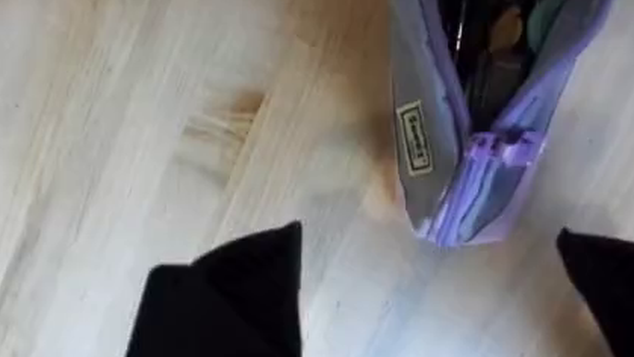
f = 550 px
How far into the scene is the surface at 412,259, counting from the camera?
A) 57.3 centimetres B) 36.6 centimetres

B

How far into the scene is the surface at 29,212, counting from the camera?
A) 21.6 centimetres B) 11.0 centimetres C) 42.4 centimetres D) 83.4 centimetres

C

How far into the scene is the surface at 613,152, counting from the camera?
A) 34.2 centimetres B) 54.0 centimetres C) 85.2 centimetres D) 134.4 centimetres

A

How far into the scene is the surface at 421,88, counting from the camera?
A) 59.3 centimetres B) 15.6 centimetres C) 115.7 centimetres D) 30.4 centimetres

D

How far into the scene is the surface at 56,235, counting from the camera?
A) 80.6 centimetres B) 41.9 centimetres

B

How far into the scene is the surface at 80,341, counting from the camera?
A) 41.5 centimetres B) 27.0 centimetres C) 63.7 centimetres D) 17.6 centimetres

A

